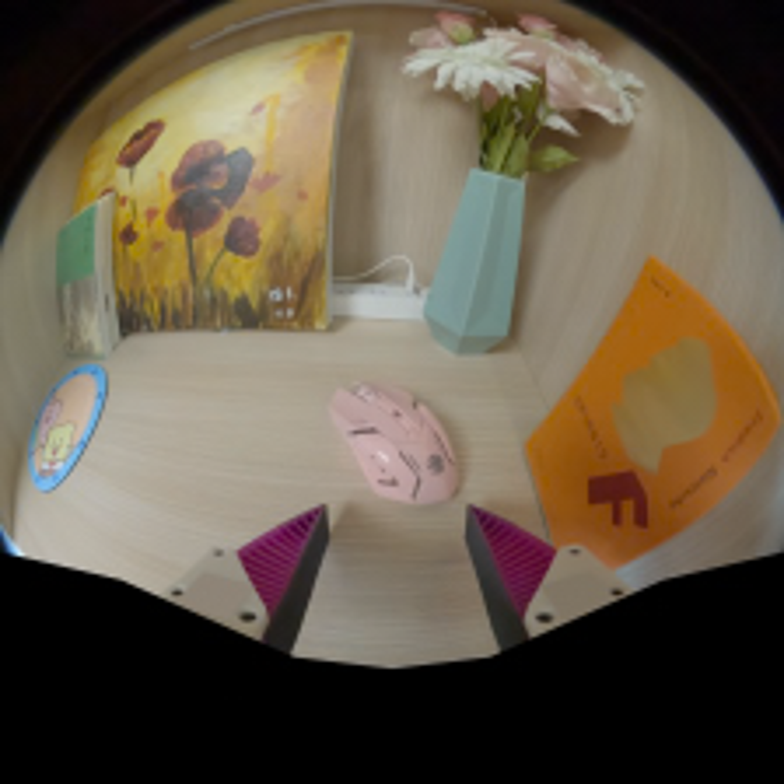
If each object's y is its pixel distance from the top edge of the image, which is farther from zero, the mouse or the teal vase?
The mouse.
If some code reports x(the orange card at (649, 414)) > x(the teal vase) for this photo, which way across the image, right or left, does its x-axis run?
Right.
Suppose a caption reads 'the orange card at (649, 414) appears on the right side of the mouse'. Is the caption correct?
Yes.
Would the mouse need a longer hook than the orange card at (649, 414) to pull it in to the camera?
Yes.
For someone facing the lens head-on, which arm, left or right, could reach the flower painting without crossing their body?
Right.
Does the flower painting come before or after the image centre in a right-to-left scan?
After.
